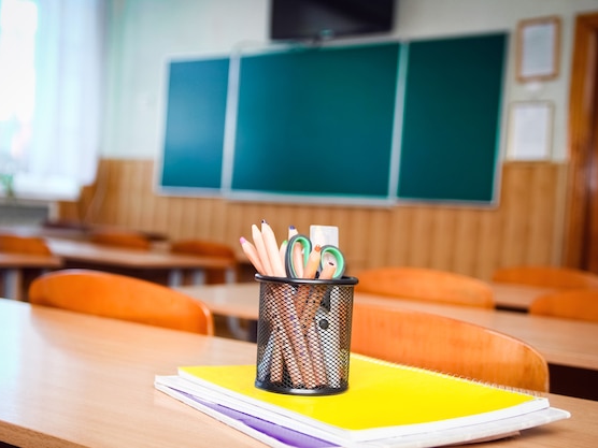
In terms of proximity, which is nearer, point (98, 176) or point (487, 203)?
point (487, 203)

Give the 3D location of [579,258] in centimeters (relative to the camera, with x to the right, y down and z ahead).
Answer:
(181, 22, 506)

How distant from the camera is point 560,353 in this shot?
1.48 m

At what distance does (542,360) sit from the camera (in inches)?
42.5

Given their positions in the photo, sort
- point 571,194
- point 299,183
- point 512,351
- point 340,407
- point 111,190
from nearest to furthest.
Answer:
point 340,407 → point 512,351 → point 571,194 → point 299,183 → point 111,190

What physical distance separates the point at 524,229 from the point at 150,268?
8.46 feet

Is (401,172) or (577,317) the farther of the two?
(401,172)

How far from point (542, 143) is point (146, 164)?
3559mm

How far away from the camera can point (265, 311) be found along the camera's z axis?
891 millimetres

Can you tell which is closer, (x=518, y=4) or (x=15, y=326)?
(x=15, y=326)

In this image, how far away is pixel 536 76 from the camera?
5125 mm

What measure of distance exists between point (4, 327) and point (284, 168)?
16.1 ft

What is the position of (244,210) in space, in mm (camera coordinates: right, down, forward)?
(-444, -114, 6360)

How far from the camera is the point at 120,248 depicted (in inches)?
173

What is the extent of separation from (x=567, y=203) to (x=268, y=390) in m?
4.56

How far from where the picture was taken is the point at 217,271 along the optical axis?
4.38 m

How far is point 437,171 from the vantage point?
5398 mm

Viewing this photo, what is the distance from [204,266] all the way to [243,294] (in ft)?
6.11

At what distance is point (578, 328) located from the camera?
185cm

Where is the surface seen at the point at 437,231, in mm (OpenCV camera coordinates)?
(967, 53, 5469)

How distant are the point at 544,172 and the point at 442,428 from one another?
4.63m

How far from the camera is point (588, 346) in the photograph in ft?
5.16

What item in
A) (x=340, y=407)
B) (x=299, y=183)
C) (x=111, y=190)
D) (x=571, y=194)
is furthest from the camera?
(x=111, y=190)
